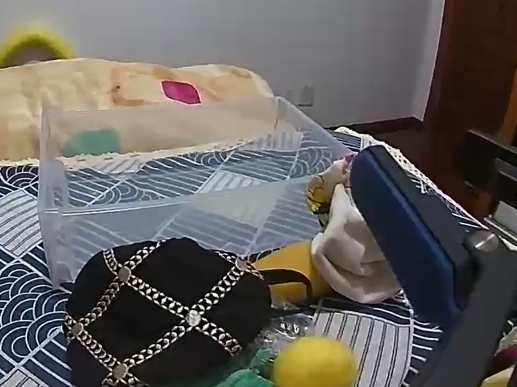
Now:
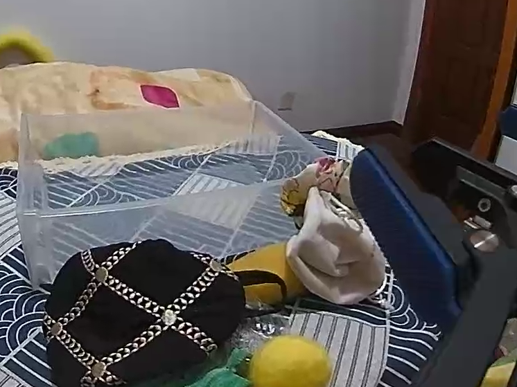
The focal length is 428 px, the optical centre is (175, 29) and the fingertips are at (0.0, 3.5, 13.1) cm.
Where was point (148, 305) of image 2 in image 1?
[172, 305]
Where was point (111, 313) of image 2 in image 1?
[134, 314]
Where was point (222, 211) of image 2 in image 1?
[246, 209]
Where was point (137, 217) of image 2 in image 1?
[160, 214]
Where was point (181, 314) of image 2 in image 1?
[205, 315]
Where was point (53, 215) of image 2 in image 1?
[75, 213]
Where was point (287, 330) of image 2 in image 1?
[311, 330]
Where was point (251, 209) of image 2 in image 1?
[276, 207]
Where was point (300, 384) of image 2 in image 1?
[323, 385]
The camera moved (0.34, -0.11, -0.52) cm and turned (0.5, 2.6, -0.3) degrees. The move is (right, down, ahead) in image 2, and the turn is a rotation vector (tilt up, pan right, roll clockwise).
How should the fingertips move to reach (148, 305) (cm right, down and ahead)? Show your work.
In image 1: (172, 305)
Lens distortion: too large to triangulate
Estimated depth ≈ 19.3 cm
Right of the camera ≈ -1.4 cm
Down from the camera ≈ 14.7 cm
Offset = (right, down, depth) - fingertips = (-1.4, 14.7, 19.3) - (0.0, 3.5, 13.1) = (-1.4, 11.2, 6.2) cm
Between the fingers? no
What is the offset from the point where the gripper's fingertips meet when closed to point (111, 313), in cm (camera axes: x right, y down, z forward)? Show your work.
In image 1: (134, 314)
Lens distortion: too large to triangulate
Estimated depth ≈ 19.1 cm
Right of the camera ≈ -3.4 cm
Down from the camera ≈ 15.3 cm
Offset = (right, down, depth) - fingertips = (-3.4, 15.3, 19.1) - (0.0, 3.5, 13.1) = (-3.4, 11.8, 6.0) cm
Between the fingers? no
